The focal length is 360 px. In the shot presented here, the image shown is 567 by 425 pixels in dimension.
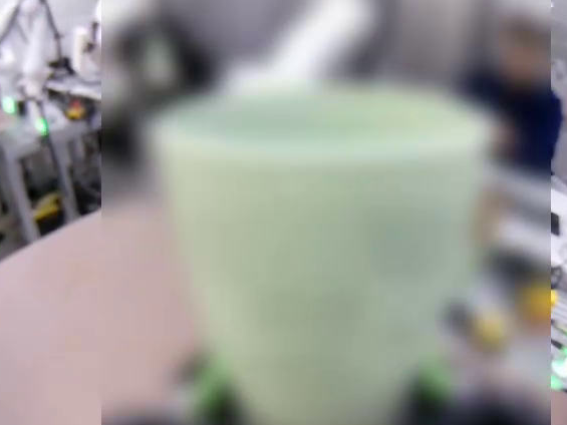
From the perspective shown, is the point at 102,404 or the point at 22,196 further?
the point at 22,196

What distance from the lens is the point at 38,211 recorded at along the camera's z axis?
1710mm

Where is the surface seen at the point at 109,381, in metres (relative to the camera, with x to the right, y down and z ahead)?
(-0.202, 0.193, 0.361)

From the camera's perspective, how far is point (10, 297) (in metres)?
0.45

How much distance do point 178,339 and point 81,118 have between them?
1.76m

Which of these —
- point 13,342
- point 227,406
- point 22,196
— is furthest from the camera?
point 22,196

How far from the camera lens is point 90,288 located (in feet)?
1.61

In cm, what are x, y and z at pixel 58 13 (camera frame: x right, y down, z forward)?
(-249.7, -225.0, 311.3)

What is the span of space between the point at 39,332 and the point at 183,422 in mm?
443

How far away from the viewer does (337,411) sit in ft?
0.30

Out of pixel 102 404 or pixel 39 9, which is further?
pixel 39 9

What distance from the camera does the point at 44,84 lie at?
4.948ft

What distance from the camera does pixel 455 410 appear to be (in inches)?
3.56

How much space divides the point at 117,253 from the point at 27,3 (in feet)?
5.33

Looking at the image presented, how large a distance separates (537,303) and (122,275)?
0.83m

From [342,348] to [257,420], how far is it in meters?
0.05

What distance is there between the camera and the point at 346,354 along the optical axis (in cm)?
8.1

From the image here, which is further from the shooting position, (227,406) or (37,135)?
(37,135)

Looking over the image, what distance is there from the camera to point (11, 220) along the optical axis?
2.10 m

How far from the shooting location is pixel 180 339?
429 mm

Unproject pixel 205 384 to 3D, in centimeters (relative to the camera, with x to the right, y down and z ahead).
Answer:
(-2.7, 6.0, 11.6)

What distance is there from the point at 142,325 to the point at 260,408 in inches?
15.63

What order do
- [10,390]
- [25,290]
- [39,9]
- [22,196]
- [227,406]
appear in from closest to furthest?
[227,406], [10,390], [25,290], [39,9], [22,196]
